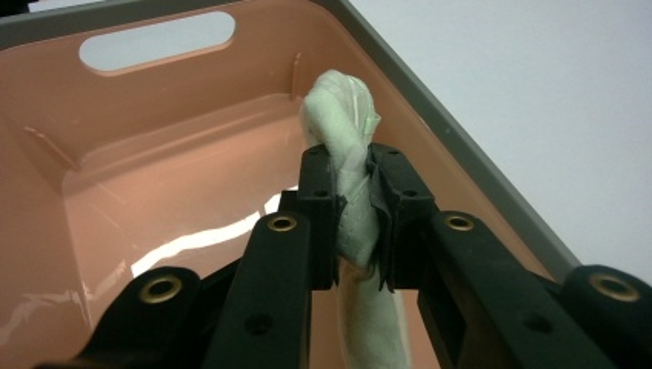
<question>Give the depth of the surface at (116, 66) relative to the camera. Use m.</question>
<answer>0.256 m</answer>
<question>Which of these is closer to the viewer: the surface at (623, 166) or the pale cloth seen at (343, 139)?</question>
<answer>the pale cloth seen at (343, 139)</answer>
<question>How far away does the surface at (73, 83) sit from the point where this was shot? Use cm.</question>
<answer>17.9 cm</answer>
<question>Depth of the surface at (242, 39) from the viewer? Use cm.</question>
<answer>20.8 cm</answer>
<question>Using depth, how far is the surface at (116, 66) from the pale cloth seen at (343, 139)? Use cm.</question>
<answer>23.9 cm</answer>
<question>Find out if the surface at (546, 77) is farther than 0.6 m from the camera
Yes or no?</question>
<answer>no</answer>
